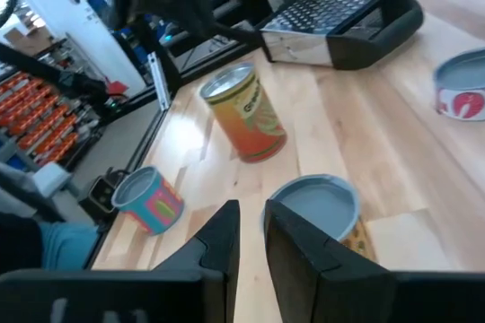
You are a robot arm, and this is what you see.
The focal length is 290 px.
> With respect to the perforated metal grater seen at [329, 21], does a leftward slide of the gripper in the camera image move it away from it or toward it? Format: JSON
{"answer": "away from it"}
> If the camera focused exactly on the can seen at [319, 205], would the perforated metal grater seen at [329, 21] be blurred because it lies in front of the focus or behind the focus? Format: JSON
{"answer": "behind the focus"}
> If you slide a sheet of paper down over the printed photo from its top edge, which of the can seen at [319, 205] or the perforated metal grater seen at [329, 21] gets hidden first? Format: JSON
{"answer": "the perforated metal grater"}
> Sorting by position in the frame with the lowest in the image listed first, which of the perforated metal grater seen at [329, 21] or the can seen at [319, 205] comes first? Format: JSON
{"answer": "the can"}
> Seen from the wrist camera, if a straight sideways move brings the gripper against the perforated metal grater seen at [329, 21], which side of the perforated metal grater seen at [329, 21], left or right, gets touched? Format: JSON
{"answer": "left"}
